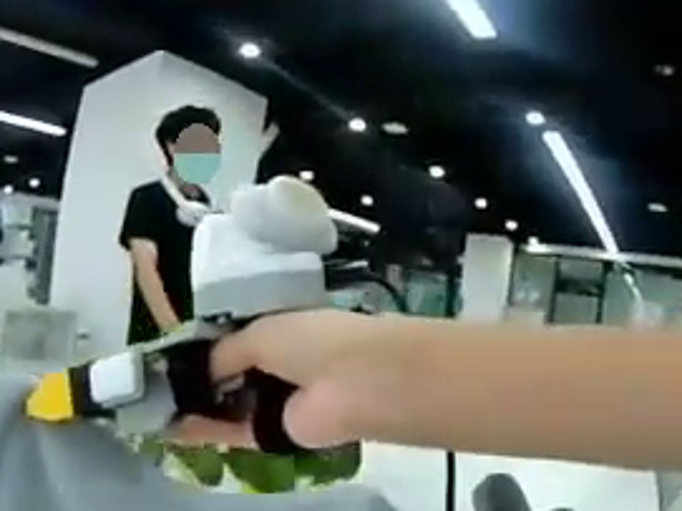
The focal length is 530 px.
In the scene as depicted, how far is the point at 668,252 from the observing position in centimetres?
532.3

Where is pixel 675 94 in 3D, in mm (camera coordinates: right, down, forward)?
(2480, -1337, 3367)

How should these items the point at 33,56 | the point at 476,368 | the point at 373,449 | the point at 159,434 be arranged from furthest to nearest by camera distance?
the point at 33,56
the point at 373,449
the point at 159,434
the point at 476,368

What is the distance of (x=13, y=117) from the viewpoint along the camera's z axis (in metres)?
4.61

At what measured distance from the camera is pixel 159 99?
336.8cm

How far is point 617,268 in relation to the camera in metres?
5.61

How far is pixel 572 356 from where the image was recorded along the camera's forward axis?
0.18m

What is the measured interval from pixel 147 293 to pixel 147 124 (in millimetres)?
2084

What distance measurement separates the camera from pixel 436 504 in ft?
2.71

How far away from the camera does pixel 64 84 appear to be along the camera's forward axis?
415.3cm

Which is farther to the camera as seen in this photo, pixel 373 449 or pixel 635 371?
pixel 373 449

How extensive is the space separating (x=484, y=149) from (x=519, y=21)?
1840 mm

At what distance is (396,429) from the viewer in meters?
0.21

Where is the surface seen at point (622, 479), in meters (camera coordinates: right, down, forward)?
(0.654, 0.503, 1.034)

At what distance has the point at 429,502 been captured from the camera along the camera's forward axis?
84.3 cm

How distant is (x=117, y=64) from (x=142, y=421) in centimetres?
427.0

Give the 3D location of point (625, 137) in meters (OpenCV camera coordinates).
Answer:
(2.432, -1.120, 4.126)

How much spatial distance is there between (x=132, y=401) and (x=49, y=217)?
20.419 feet

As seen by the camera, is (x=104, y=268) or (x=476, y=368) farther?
(x=104, y=268)

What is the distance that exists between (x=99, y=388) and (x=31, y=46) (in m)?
4.13

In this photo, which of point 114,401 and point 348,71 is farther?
point 348,71

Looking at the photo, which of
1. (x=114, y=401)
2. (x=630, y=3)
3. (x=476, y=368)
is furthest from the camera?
(x=630, y=3)

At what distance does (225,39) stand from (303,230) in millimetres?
3751
